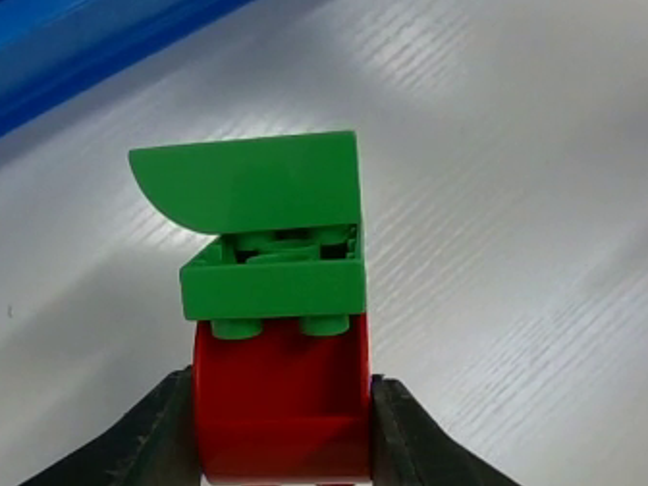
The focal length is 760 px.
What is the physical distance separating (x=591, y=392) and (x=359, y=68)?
0.168 meters

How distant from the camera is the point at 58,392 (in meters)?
0.265

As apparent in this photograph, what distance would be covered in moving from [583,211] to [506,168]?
0.041 metres

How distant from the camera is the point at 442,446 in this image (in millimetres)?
101

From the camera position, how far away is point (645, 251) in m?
0.336

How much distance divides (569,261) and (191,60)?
177mm

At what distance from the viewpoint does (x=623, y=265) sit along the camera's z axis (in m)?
0.333

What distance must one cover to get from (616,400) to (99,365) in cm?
21.6

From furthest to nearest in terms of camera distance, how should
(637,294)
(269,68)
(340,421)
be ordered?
(637,294), (269,68), (340,421)

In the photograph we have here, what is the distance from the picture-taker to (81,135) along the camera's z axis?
10.95 inches

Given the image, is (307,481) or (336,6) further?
(336,6)

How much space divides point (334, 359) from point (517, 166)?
8.33 inches

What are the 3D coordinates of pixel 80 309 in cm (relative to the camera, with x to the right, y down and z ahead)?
(-8.8, 2.4, 27.0)

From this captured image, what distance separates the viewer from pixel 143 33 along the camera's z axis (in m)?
0.269

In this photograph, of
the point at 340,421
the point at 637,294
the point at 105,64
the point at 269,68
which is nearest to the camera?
the point at 340,421

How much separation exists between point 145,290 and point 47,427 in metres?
0.059

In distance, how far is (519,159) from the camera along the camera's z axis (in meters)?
0.325

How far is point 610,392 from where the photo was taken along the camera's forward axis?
32.3 cm

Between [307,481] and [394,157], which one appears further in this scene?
[394,157]

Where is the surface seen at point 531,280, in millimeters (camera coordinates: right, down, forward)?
(88, 16, 320)

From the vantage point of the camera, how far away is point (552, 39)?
337mm

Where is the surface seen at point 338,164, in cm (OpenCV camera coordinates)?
(0.3, -1.6, 15.6)
